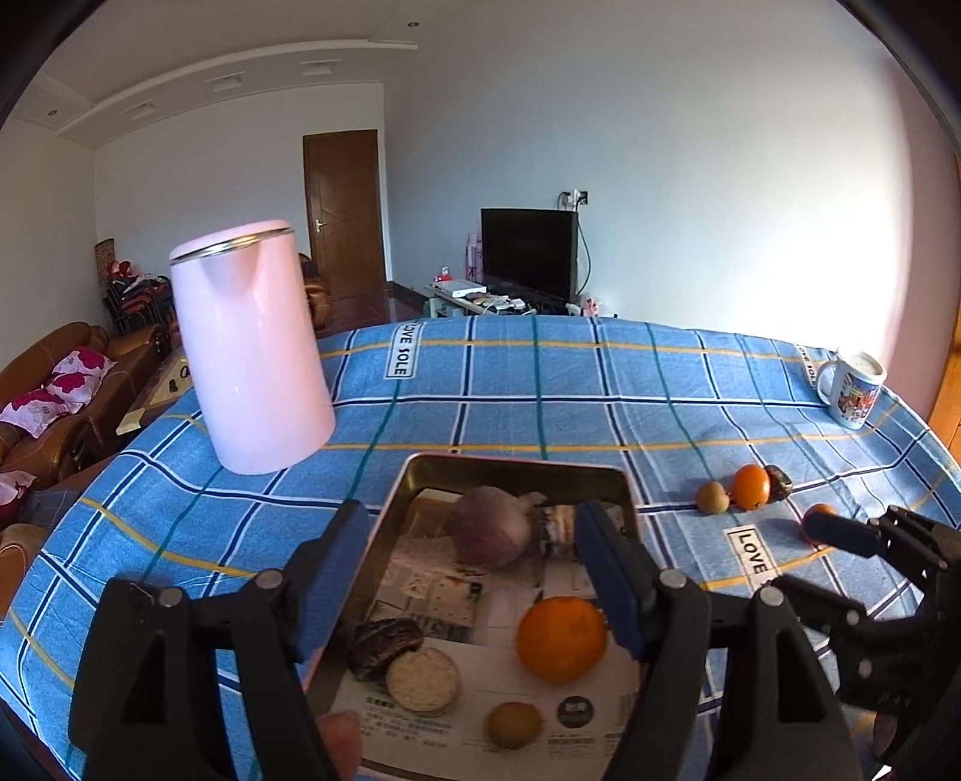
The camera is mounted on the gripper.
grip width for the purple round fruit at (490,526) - 5 centimeters.
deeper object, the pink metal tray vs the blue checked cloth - The blue checked cloth.
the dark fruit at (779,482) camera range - 23 centimeters.
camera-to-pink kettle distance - 26 centimeters.
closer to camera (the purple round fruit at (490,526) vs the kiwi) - The kiwi.
